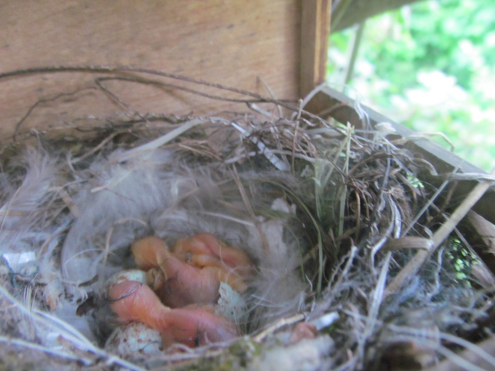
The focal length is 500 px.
- What's the depth of the speckled egg @ (134, 341) in this frame?
- 142 mm
